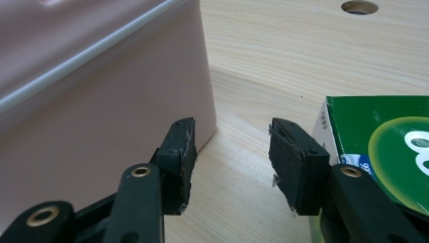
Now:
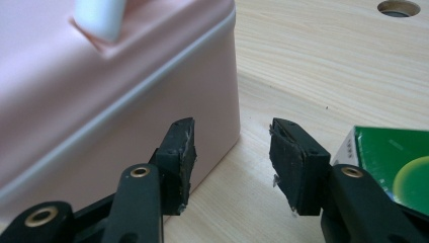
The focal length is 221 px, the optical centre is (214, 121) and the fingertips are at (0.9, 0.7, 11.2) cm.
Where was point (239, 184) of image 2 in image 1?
[217, 176]
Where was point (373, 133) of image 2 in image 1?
[346, 102]
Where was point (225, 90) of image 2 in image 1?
[196, 72]
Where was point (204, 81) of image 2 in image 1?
[172, 57]
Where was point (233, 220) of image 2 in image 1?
[212, 213]
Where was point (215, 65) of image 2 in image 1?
[182, 40]
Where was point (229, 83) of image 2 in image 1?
[199, 65]
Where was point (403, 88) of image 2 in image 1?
[370, 75]
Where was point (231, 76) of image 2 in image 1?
[200, 56]
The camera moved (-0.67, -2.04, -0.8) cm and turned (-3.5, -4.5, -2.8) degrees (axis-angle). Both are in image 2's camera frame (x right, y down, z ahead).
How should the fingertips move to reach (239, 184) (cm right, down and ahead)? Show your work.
Match in image 1: (217, 176)
Lens distortion: small
Corrected for the turn = (217, 176) rotated by (3.5, 4.5, 2.8) degrees = (232, 163)
Shift in y = 163 - 184 = -21 px
Pixels from centre = 163 - 121 = 42 px
Depth = (focal length * move down - pixels from centre * move ahead) / shift = (221 * (-2.04) - 42 * (-0.8)) / (-21) = (-450.84 - (-33.6)) / (-21) = -417.24 / (-21) = 19.9 cm
Right of the camera = (x - centre x) * depth / focal length = (239 - 214) * 19.9 / 221 = 2.3 cm
Down from the camera = (y - centre y) * depth / focal length = (184 - 121) * 19.9 / 221 = 5.7 cm
From the fingertips = (right, down, depth) - fingertips = (2.3, 5.7, 19.9) - (0.9, 0.7, 11.2) = (1.4, 5.0, 8.7) cm
Would the fingertips close on that exact spot? no
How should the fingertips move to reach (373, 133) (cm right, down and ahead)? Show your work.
Match in image 1: (346, 102)
Lens distortion: small
Corrected for the turn = (346, 102) rotated by (3.5, 4.5, 2.8) degrees = (373, 94)
Shift in y = 94 - 133 = -39 px
Pixels from centre = 94 - 121 = -27 px
Depth = (focal length * move down - pixels from centre * move ahead) / shift = (221 * (-2.04) - (-27) * (-0.8)) / (-39) = (-450.84 - 21.6) / (-39) = -472.44 / (-39) = 12.1 cm
Right of the camera ≈ 8.9 cm
Down from the camera ≈ 0.7 cm
From the fingertips = (right, down, depth) - fingertips = (8.9, 0.7, 12.1) - (0.9, 0.7, 11.2) = (8.0, 0.0, 0.9) cm
Would the fingertips close on that exact spot? no
